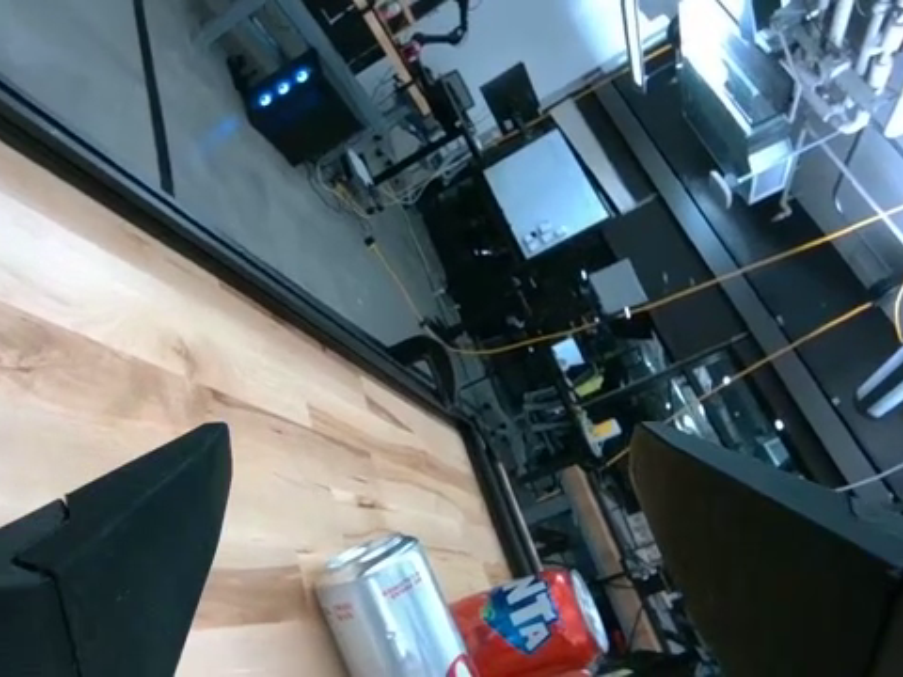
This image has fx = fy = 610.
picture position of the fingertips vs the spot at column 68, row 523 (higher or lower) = higher
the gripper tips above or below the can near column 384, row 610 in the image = above
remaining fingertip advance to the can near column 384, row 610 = 6.4 inches
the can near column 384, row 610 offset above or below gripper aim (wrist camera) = 7.5 inches down
